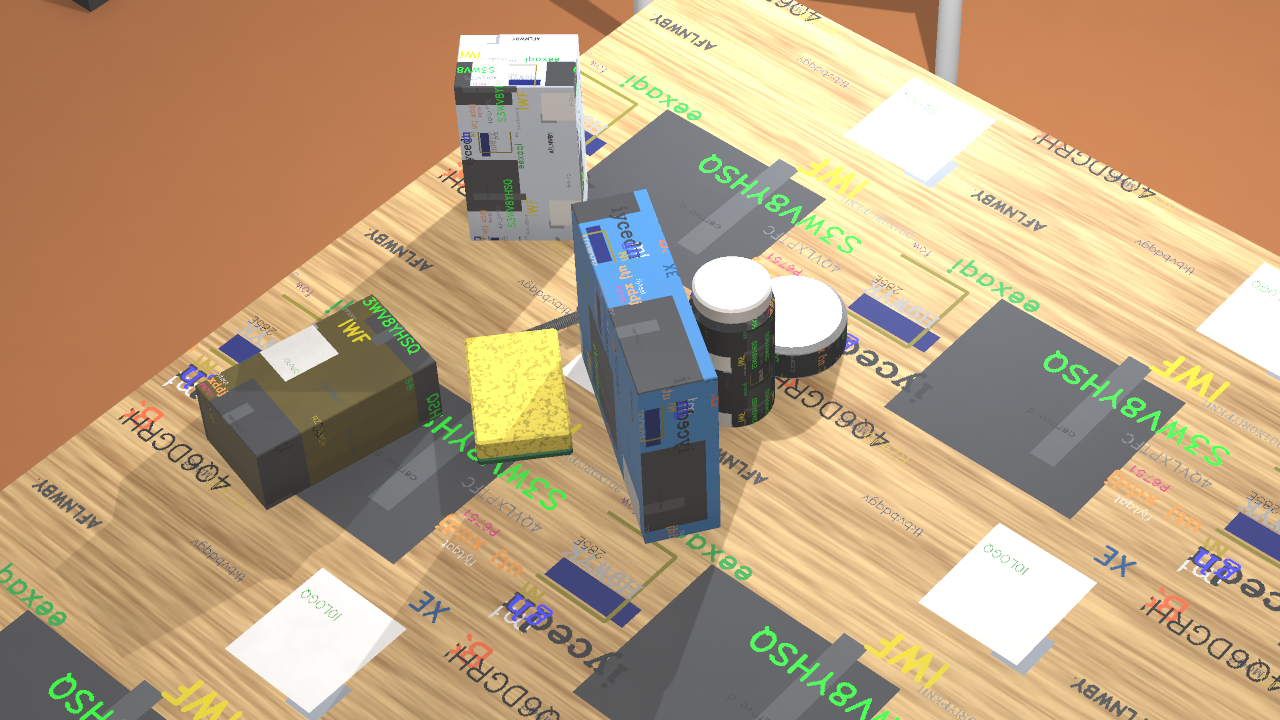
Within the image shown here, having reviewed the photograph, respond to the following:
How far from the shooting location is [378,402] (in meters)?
2.072

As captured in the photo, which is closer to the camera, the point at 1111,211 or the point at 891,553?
the point at 891,553

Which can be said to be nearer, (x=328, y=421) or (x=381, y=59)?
(x=328, y=421)

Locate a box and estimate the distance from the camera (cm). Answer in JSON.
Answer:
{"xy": [521, 135], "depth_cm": 217.1}

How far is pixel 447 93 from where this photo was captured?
3473mm

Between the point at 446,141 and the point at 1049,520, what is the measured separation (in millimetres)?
1526

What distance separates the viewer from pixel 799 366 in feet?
6.978

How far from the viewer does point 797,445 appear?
209.6cm

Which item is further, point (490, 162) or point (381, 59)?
point (381, 59)

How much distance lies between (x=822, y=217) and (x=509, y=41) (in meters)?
0.298

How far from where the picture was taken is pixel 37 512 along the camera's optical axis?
207.5cm

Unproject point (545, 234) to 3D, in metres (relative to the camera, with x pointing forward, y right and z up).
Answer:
(2.249, -0.076, 0.101)

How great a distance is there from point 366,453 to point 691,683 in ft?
1.069

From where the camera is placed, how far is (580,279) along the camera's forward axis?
208.1 centimetres

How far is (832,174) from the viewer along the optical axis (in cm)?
229.7

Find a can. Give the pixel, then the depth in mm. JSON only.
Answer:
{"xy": [807, 326], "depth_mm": 2131}

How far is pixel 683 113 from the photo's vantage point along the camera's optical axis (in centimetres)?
235.5

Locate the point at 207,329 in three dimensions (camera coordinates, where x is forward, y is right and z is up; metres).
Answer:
(3.207, -0.499, 0.035)

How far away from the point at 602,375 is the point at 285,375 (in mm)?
237
